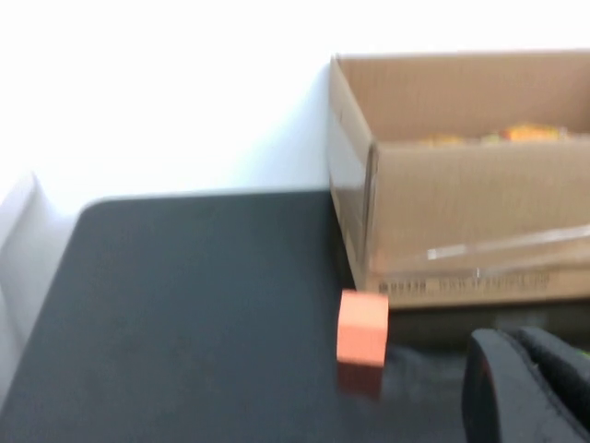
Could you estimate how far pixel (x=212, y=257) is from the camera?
21.8 inches
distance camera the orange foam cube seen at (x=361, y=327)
16.6 inches
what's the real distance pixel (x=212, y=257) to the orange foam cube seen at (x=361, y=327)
7.6 inches
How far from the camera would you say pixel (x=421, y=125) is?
24.3 inches
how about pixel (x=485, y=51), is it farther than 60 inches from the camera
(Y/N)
N
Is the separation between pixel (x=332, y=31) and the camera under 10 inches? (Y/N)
N
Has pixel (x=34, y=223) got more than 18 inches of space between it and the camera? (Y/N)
Y
